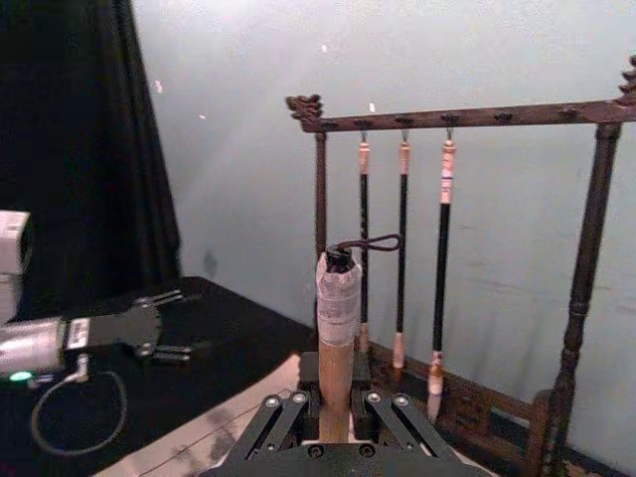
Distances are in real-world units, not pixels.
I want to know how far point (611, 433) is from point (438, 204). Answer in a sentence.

The distance separating point (611, 433) and point (438, 204) is roughly 11.4 inches.

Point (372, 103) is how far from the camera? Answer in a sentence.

The z-distance from the camera to point (372, 103) is 19.8 inches.

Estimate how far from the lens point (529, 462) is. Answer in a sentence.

The range from the camera to point (529, 462) is 12.5 inches.

